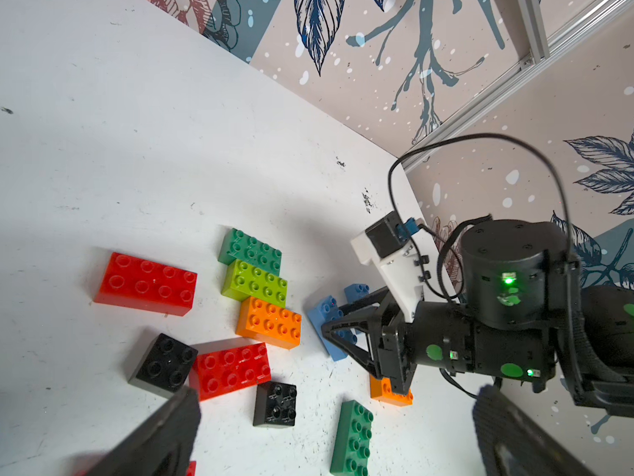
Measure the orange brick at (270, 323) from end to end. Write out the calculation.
True size ~ 6.5 cm
Endpoints: (240, 314), (300, 332)
Size in the image = sqrt((300 - 240)**2 + (332 - 314)**2) = 63 px
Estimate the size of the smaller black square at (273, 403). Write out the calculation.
True size ~ 3.5 cm
Endpoints: (256, 402), (295, 405)
Size in the image = sqrt((295 - 256)**2 + (405 - 402)**2) = 39 px
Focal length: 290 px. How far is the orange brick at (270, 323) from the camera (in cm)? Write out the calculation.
Depth = focal length * true size / size in the image = 290 * 6.5 / 63 = 29.9 cm
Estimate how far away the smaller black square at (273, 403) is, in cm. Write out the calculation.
Depth = focal length * true size / size in the image = 290 * 3.5 / 39 = 26.0 cm
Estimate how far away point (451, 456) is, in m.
0.426
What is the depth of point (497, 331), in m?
0.230
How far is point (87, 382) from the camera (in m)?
0.188
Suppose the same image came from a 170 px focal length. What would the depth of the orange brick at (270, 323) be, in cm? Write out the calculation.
Depth = focal length * true size / size in the image = 170 * 6.5 / 63 = 17.5 cm
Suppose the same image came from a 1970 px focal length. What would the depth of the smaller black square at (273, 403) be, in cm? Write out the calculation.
Depth = focal length * true size / size in the image = 1970 * 3.5 / 39 = 176.8 cm
